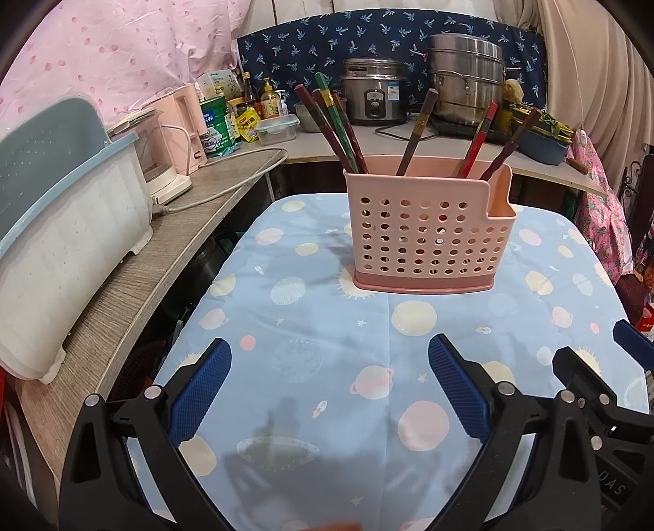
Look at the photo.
- the pink perforated utensil holder located at <425, 237> → the steel steamer pot located at <466, 78> length: 670 mm.
- range point <215, 193> to point <307, 236>: 208 mm.
- distance point <482, 161> to the blue planet-print tablecloth located at <327, 327>: 257 mm.
- direct distance the rice cooker located at <374, 96>–point <266, 441>: 913 mm.
- lens-to-pink perforated utensil holder located at <425, 237> distance: 238 mm.
- dist point <134, 282> to point <299, 116>: 746 mm.
- depth reading for point <215, 193>: 433 mm.
